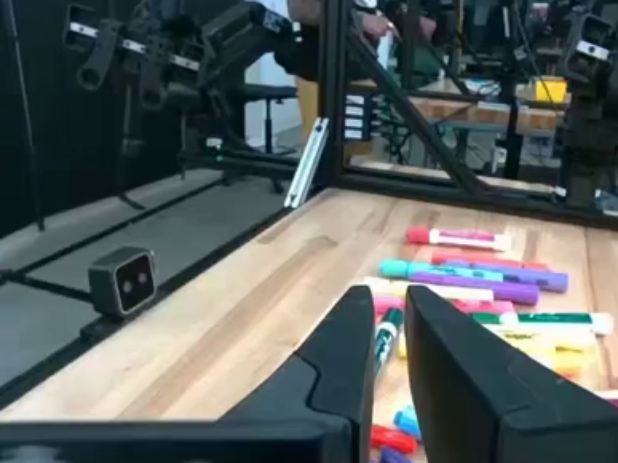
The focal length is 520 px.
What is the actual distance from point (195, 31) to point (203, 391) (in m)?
0.549

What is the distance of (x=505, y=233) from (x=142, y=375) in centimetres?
45.9

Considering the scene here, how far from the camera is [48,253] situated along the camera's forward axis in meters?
2.407

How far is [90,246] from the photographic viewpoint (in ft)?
8.163

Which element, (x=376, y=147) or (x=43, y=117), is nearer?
(x=376, y=147)

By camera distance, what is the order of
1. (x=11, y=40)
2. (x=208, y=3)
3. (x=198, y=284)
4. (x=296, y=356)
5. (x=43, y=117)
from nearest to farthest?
(x=296, y=356) < (x=198, y=284) < (x=11, y=40) < (x=43, y=117) < (x=208, y=3)

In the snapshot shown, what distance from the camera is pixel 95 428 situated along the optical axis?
0.038 m

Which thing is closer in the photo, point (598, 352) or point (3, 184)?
point (598, 352)

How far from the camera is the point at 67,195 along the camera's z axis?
8.513 ft

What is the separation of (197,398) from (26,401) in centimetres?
10.8

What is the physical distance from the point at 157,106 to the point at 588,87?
1.732ft

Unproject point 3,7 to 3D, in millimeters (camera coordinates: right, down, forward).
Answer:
(-1204, -891, 2138)

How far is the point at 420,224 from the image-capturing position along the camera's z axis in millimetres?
665

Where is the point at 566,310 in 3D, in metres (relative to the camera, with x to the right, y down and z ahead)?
(0.235, 0.072, 0.457)

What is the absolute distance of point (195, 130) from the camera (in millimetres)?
893

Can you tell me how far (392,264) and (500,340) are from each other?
44.6 centimetres

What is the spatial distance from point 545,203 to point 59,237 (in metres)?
2.431

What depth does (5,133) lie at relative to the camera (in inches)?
88.71

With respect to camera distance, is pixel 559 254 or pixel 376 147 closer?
pixel 559 254

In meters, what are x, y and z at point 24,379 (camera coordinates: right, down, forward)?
(-0.192, 0.100, 0.368)

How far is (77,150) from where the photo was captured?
260.9cm

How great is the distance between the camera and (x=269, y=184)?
90.3 cm

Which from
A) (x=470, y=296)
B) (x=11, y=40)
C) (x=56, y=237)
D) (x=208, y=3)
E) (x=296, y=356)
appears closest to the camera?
(x=296, y=356)
